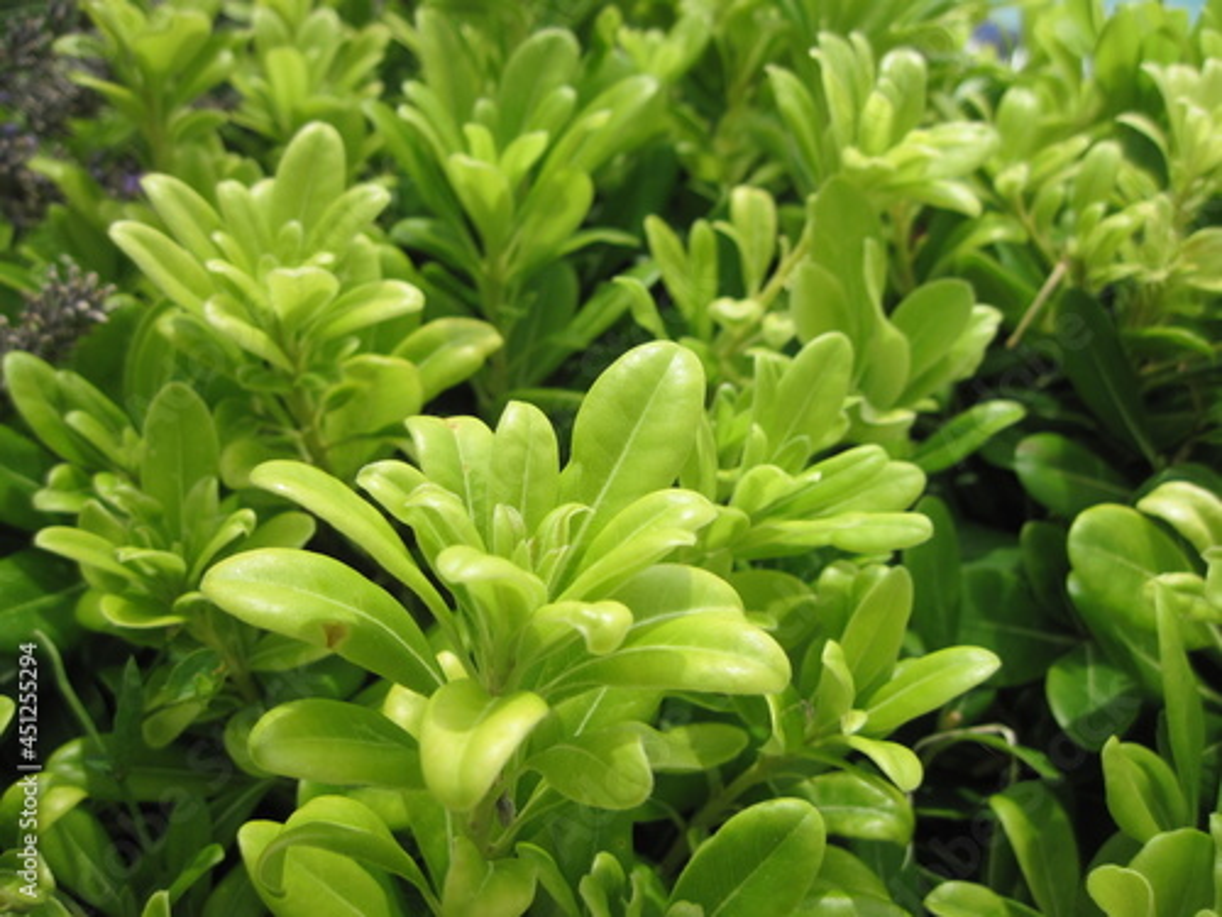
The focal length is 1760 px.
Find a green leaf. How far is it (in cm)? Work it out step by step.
Location: (326, 612)
Edge pixels: (218, 563), (436, 661)
Size in the image = √((436 − 218)² + (661 − 563)²) = 239 px
Physical size ≈ 5.8 cm
Distance = focal length × physical size ÷ size in the image = 1760 × 5.8 ÷ 239 = 42.7 cm
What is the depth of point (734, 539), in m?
0.492
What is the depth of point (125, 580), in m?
0.509
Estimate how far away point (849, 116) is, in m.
0.585
